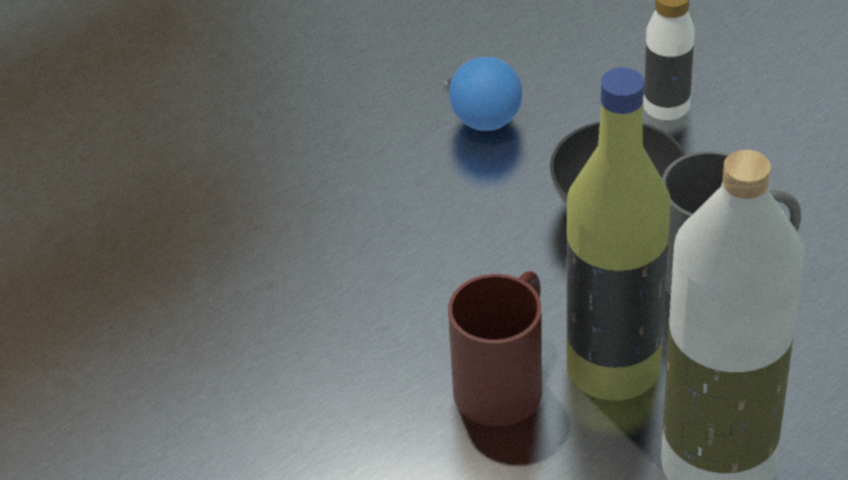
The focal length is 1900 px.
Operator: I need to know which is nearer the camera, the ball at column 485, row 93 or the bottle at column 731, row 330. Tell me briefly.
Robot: Closer: the bottle
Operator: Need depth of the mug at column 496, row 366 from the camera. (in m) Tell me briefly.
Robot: Looks like 1.44 m.
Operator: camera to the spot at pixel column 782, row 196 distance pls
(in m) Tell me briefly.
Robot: Depth: 1.54 m.
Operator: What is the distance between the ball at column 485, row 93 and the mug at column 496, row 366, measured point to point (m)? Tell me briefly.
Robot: About 0.33 m.
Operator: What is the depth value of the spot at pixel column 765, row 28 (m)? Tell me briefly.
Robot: The camera is 1.82 m from the spot at pixel column 765, row 28.
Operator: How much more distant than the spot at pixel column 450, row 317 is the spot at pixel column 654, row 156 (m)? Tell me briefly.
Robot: Roughly 0.22 m farther from the camera.
